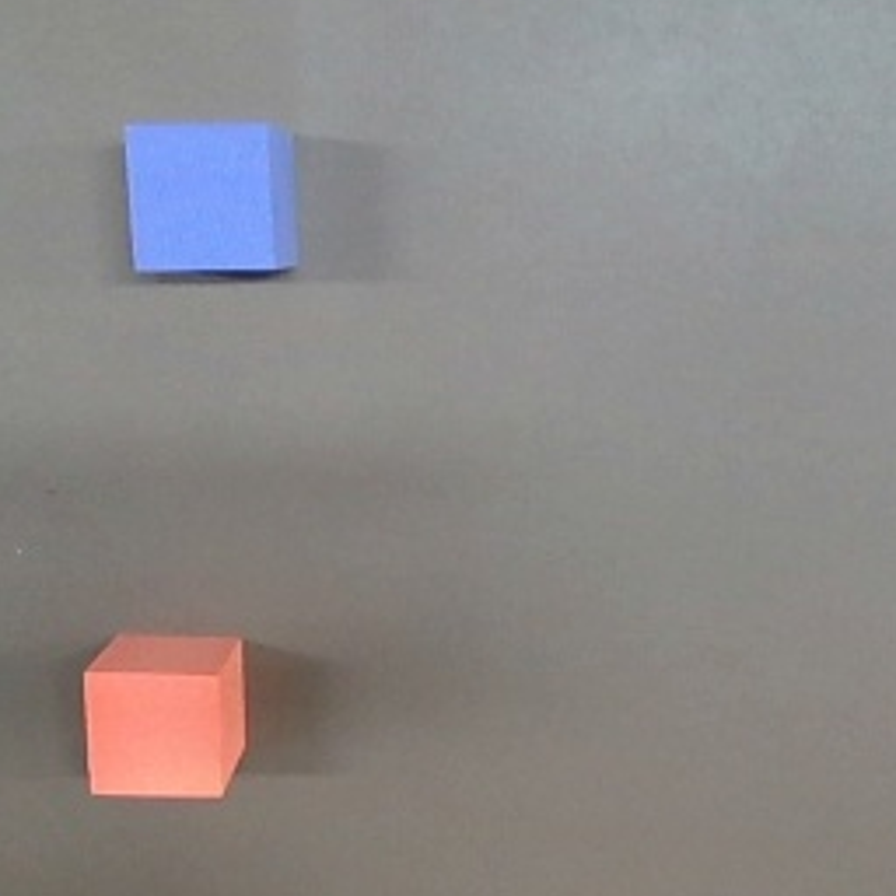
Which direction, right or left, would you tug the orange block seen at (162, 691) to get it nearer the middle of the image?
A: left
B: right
B
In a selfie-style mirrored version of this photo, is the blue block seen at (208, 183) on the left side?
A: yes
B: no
B
